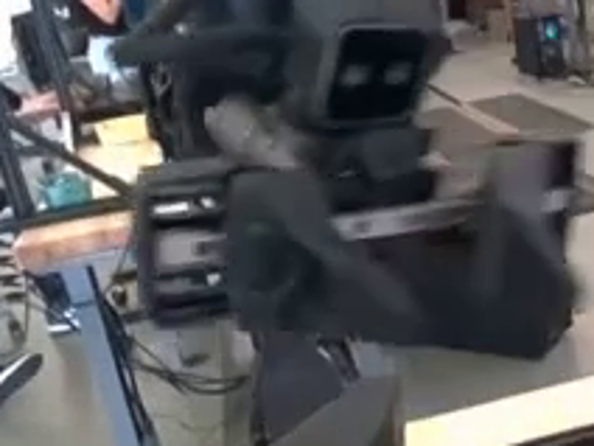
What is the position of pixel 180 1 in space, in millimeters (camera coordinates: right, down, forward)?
(-45, -91, 391)

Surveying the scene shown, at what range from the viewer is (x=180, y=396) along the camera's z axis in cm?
274.0

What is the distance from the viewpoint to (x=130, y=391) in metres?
2.161

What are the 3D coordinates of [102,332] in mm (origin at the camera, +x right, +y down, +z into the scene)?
(-406, 239, 2043)

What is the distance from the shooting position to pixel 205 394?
2.703 m

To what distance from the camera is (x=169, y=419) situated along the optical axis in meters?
2.626

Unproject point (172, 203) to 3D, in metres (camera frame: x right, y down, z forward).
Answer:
(-0.042, -0.006, 0.331)

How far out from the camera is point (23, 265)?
1.958 meters

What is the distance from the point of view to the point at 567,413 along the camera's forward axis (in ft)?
2.751

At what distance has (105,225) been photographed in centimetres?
196.6

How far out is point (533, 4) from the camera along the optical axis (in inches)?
235.22

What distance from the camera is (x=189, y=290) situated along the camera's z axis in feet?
1.101
